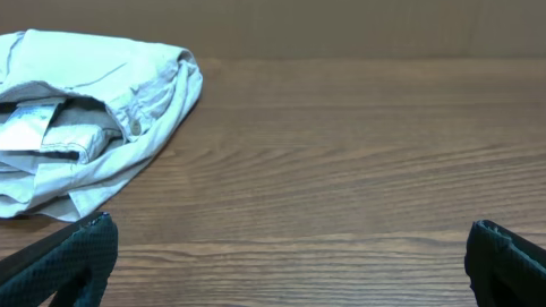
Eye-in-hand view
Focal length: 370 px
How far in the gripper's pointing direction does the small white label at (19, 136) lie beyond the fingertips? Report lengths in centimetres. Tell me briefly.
Approx. 21.3 cm.

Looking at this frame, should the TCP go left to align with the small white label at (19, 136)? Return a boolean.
True

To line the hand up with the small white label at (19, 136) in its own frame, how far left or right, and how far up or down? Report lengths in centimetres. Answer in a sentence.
Go 25.0 cm to the left and 10.0 cm down.

